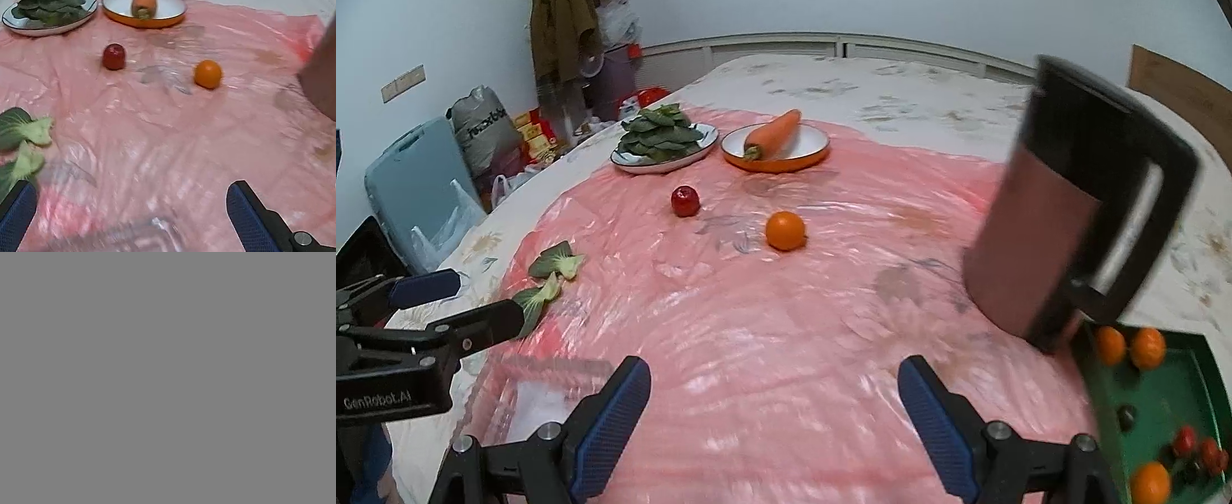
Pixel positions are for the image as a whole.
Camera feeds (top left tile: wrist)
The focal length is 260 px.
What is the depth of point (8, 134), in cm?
26.2
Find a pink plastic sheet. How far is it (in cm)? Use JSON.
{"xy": [128, 131], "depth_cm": 28.4}
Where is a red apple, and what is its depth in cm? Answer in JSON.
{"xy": [114, 56], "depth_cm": 34.9}
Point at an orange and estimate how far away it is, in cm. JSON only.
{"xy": [208, 74], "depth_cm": 33.8}
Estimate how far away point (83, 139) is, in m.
0.274
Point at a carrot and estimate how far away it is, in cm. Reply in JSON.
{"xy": [145, 2], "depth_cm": 43.5}
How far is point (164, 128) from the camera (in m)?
0.288
